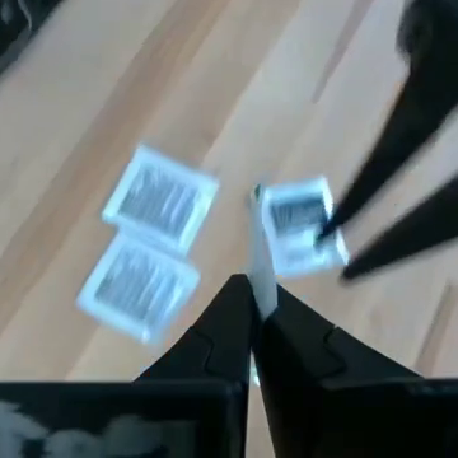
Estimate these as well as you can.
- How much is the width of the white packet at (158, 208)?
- 5.7 cm
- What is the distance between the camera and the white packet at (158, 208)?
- 25.5 cm
